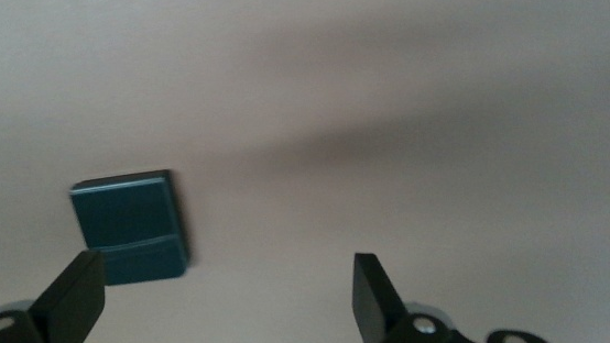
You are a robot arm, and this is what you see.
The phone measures 7.3 centimetres across.
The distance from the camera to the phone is 30.5 centimetres.
